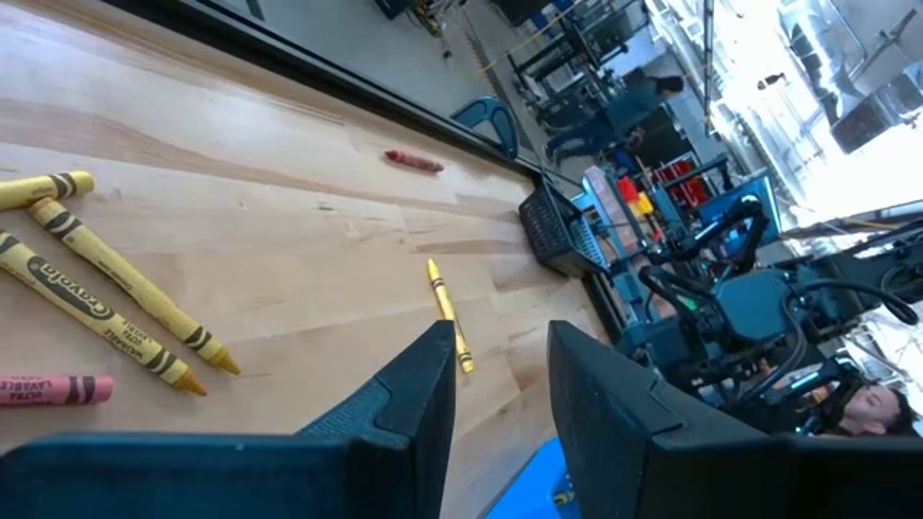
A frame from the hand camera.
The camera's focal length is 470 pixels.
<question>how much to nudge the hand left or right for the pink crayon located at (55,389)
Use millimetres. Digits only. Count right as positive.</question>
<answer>-136</answer>
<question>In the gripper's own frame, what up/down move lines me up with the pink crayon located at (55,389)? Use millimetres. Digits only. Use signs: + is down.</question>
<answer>29</answer>
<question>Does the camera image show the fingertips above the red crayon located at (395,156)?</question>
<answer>no</answer>
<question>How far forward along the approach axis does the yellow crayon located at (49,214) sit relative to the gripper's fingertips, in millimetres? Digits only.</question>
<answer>63</answer>
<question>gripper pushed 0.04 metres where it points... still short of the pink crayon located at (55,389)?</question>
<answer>no</answer>
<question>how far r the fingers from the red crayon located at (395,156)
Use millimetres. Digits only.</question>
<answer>330</answer>
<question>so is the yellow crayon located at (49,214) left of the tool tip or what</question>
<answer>yes</answer>
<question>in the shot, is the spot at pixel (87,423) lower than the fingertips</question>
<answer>yes</answer>
